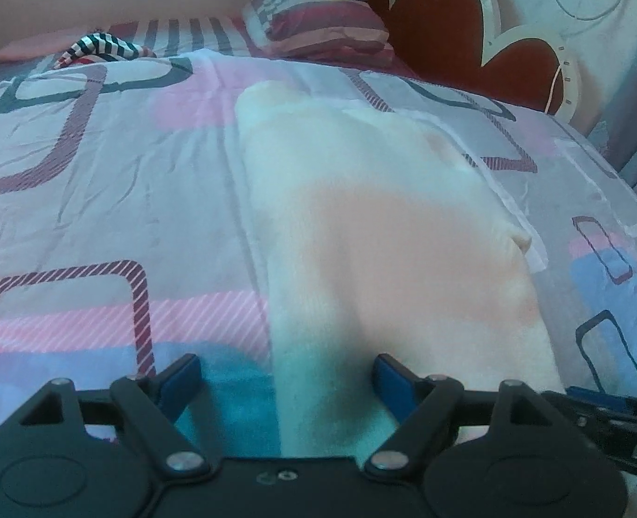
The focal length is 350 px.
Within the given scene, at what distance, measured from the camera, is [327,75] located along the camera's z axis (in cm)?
41.9

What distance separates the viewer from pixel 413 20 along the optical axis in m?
1.25

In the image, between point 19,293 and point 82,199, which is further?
point 82,199

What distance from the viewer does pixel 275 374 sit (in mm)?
146

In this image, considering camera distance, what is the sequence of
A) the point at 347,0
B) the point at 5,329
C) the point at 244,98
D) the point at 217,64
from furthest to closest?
1. the point at 347,0
2. the point at 217,64
3. the point at 244,98
4. the point at 5,329

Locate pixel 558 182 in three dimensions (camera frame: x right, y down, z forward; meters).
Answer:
(0.367, -0.120, 0.426)

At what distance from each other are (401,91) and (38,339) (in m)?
0.50

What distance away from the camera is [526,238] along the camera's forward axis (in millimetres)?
224

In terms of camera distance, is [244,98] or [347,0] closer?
[244,98]

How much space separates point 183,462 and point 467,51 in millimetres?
1425

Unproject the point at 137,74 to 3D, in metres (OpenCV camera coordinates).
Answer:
(-0.205, -0.220, 0.324)

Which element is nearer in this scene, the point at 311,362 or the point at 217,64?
the point at 311,362

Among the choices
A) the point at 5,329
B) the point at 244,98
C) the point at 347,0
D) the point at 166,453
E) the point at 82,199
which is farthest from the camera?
the point at 347,0

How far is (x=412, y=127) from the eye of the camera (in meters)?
0.29

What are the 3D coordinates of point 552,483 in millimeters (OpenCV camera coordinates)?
(47, 42, 45)

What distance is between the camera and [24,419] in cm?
5.7

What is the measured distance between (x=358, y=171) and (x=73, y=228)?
182 mm

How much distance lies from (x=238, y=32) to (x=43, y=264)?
5.030ft

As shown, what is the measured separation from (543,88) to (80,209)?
1160 mm

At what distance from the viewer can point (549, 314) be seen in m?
0.24

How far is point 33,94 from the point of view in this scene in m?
0.27

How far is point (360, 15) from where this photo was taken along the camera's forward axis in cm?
110.9

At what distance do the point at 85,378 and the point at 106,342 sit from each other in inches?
0.82
